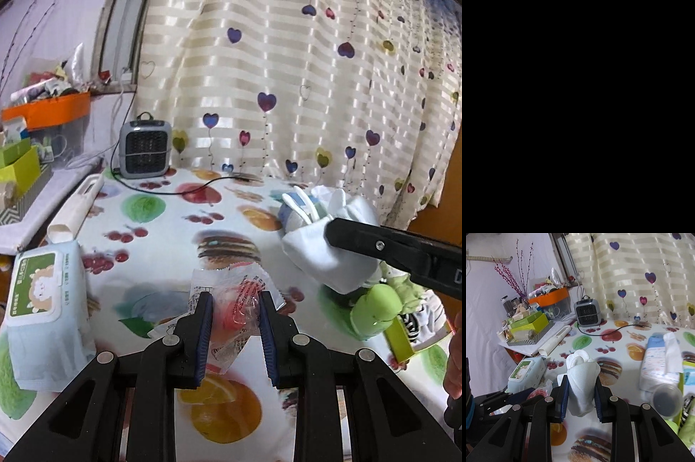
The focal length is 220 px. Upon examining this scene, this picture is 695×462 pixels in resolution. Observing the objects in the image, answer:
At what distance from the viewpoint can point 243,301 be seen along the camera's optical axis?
110mm

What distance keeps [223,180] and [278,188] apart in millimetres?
142

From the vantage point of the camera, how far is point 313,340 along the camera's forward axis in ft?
0.236

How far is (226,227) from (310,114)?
514mm

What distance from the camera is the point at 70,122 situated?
0.455 metres

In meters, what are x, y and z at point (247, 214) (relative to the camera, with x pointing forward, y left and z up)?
(0.418, -0.033, 0.032)

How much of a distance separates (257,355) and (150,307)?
12.9 cm

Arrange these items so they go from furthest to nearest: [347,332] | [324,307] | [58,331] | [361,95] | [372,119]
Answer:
[372,119], [361,95], [324,307], [347,332], [58,331]

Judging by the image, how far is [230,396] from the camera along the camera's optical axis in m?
0.158

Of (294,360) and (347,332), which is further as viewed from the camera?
(347,332)

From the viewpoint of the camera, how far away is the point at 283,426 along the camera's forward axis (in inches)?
5.38

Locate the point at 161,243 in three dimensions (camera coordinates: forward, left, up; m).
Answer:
(0.308, 0.102, -0.018)

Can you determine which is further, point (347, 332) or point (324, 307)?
point (324, 307)

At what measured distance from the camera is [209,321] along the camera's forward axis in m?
0.103

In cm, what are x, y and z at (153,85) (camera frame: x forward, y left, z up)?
(44.8, 19.8, 37.6)

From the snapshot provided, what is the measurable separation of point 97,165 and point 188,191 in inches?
14.29

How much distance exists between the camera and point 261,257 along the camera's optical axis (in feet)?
1.065

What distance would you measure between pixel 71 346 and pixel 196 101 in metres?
0.608

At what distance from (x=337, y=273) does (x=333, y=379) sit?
3.59 inches

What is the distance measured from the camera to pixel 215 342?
0.375ft

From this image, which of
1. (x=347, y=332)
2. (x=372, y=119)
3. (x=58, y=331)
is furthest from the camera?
(x=372, y=119)

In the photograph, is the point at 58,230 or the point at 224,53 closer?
the point at 58,230

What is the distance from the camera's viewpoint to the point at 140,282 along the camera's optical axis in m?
0.247
